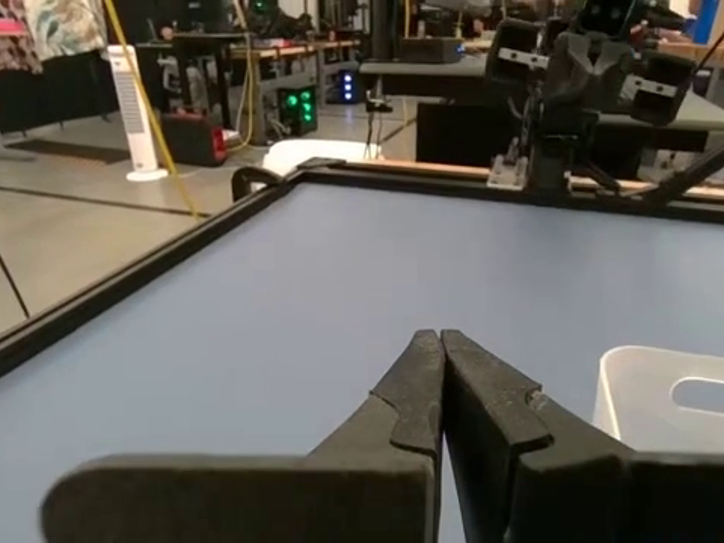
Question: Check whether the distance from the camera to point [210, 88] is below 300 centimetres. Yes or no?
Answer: No

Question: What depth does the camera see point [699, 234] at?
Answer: 57.0 centimetres

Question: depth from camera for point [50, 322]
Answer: 38.9 centimetres

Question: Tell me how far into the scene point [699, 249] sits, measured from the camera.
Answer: 52.8 centimetres

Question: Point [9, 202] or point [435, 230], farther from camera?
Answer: Point [9, 202]

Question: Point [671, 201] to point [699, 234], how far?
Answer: 7.5 centimetres

